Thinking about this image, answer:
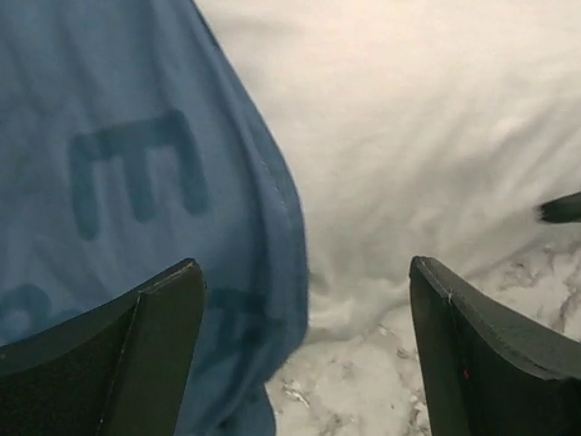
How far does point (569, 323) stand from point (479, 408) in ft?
1.881

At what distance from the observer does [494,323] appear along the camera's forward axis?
89 millimetres

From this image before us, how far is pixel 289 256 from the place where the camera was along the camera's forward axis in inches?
9.14

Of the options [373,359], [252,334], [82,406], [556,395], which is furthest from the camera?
[373,359]

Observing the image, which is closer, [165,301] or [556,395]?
[556,395]

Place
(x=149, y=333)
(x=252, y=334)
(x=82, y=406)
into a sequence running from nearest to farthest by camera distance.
(x=82, y=406) < (x=149, y=333) < (x=252, y=334)

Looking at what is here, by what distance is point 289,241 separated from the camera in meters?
0.229

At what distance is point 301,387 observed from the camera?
0.414m

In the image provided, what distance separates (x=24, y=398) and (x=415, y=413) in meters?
0.444

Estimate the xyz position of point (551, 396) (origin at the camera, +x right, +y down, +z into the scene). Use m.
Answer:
(0.030, 0.021, 0.055)

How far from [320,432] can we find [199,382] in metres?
0.196

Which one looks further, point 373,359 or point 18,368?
point 373,359

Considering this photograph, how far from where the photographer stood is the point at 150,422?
10.6 centimetres

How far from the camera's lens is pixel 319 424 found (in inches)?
16.24

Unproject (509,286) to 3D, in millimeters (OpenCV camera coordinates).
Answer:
(246, 77, 538)

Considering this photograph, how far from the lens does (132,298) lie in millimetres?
110

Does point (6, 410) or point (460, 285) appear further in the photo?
point (460, 285)

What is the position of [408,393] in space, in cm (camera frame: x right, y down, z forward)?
(11.0, 16.3, 45.3)

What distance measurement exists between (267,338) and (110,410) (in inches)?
6.71

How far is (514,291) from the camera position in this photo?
540 millimetres

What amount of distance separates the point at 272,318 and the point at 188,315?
0.118 m

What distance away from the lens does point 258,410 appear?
0.334 m
